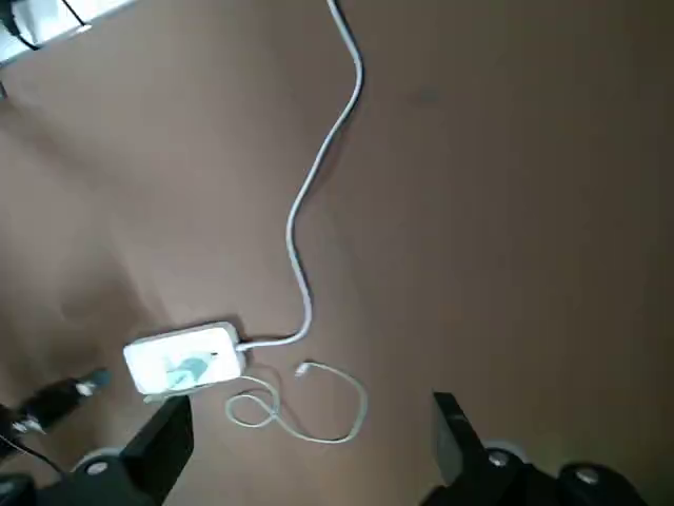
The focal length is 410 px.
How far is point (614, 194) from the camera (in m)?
0.550
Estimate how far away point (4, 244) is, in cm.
66.0
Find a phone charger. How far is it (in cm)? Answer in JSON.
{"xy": [193, 357], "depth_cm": 63.7}
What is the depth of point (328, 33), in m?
0.544
